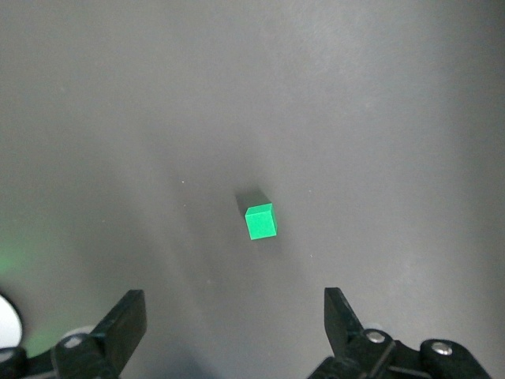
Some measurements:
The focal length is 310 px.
the green cube at (260, 216) side relative to gripper (left/right) - Right.
the green cube at (260, 216) distance from lens - 0.40m.
